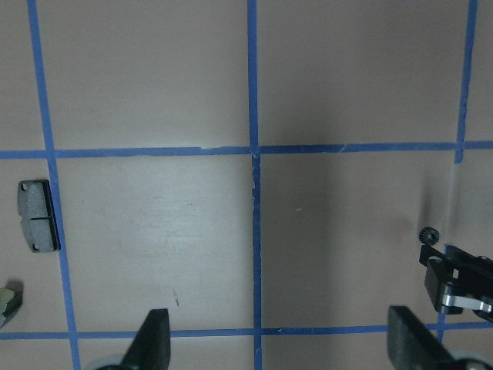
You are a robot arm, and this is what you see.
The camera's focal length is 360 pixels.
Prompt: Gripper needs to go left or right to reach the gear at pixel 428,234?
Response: right

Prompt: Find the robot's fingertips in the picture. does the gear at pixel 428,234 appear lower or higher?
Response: higher

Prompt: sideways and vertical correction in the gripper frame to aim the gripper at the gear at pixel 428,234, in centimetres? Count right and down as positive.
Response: (20.4, 3.2)

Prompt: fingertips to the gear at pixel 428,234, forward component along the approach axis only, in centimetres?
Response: 27.2

